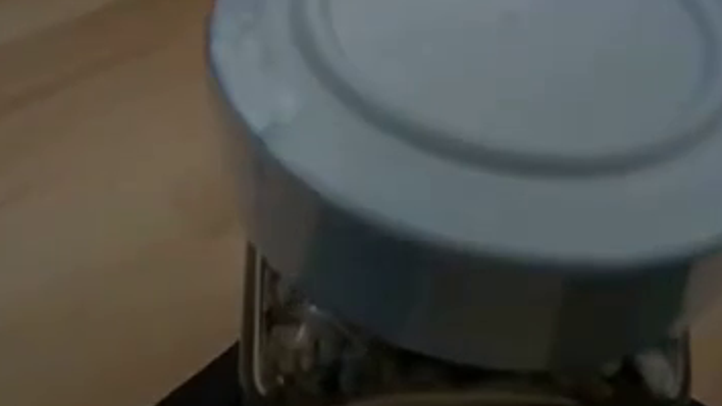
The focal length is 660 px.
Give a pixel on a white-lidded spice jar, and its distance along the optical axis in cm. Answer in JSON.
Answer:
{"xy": [496, 188], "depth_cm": 4.3}

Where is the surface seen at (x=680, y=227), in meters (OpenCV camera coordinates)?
(0.020, 0.002, 0.043)

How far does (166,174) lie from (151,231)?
1.9 cm

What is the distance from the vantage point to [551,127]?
0.046 meters

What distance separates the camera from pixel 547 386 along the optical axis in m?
0.055

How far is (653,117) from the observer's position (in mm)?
47

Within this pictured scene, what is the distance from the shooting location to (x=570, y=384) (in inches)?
2.21

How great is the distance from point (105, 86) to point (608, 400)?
0.564ft

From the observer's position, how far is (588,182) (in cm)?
4.4

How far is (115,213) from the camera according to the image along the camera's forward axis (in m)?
0.163

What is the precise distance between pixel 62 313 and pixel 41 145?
5.2 centimetres

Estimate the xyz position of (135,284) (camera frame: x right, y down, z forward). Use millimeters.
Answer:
(-53, 19, 152)

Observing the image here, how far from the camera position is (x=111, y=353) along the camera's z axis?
139mm

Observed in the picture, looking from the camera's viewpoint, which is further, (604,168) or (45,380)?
(45,380)

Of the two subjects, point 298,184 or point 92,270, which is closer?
point 298,184

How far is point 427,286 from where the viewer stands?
4.3cm

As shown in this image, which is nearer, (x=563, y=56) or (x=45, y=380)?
(x=563, y=56)
